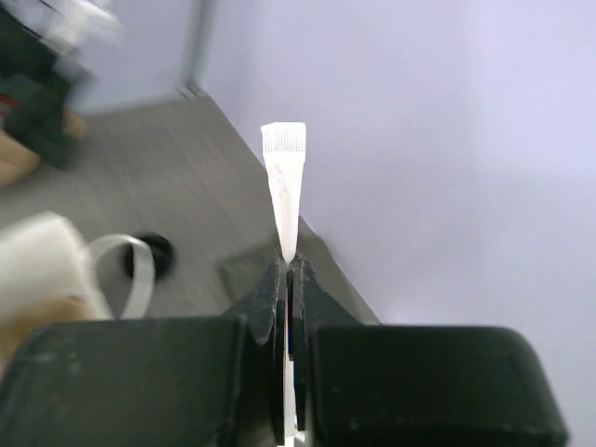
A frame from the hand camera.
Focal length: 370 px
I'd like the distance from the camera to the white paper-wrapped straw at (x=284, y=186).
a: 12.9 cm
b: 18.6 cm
a
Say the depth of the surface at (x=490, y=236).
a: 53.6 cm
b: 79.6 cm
a
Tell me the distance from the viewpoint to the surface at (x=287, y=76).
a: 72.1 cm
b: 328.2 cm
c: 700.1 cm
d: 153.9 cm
a
